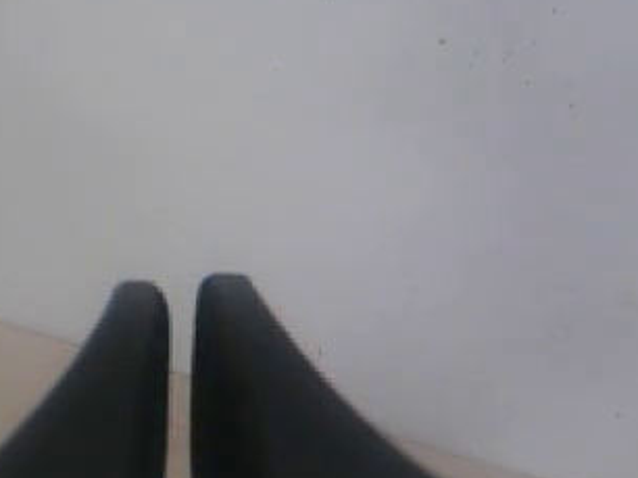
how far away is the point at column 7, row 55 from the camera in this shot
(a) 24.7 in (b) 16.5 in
(a)
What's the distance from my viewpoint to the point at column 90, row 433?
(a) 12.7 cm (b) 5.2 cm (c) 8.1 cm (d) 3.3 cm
(c)
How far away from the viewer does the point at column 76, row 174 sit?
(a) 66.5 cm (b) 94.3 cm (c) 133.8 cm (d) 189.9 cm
(a)
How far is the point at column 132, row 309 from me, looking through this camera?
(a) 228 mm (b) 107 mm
(b)
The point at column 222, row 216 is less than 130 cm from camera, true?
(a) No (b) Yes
(b)
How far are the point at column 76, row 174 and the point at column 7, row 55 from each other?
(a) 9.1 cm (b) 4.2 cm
(a)
